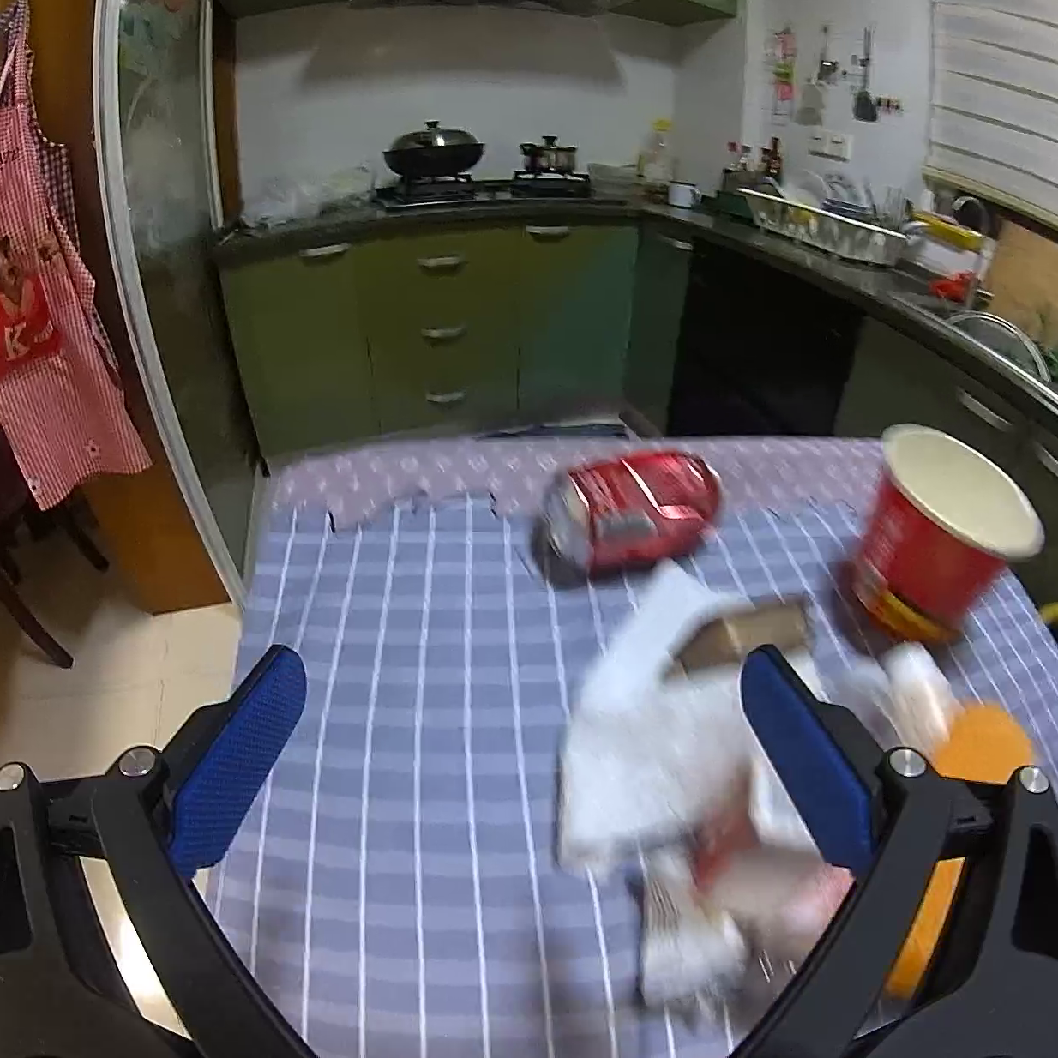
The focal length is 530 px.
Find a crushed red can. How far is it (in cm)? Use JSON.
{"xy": [630, 517], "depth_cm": 31.6}
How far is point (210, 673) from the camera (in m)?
1.044
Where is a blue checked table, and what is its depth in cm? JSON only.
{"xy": [398, 717], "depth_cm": 26.1}
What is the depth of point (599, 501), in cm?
31.4
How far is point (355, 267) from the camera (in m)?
1.304
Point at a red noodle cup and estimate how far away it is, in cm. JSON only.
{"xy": [932, 545], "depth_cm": 24.3}
